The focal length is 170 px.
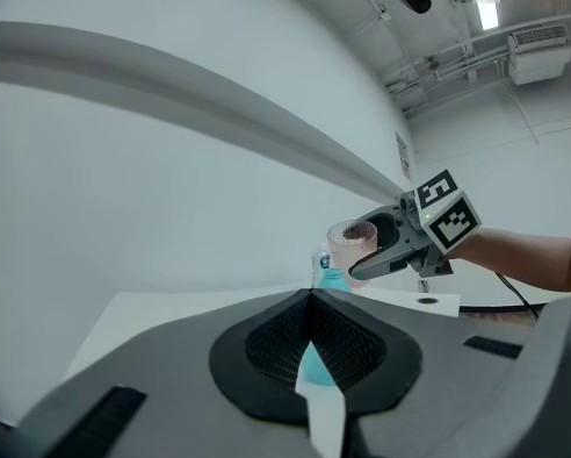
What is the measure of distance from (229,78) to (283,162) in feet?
1.47

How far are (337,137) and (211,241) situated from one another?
0.81 metres

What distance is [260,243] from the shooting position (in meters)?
0.75

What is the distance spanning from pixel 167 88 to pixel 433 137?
3.17m

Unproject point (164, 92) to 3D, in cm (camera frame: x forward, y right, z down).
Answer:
(50.4, -49.9, -51.0)

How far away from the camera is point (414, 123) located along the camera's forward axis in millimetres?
2090

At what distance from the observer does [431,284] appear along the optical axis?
6.270 feet

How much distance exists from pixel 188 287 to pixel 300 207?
601 mm

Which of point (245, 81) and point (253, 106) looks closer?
point (245, 81)

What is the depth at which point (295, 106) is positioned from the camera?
688 mm

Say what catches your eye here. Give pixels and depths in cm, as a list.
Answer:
- container (335,280): 21.0 cm

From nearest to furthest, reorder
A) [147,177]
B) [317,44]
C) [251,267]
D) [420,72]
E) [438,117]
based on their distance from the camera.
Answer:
[147,177]
[251,267]
[317,44]
[420,72]
[438,117]

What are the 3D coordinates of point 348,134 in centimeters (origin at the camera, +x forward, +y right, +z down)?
(94.2, 38.7, -58.6)

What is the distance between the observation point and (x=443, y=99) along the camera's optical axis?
1591mm

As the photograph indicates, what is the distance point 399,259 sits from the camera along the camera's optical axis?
0.20 meters

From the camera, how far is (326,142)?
34.19 inches

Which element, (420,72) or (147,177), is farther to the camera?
(420,72)

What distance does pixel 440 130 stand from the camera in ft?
5.87
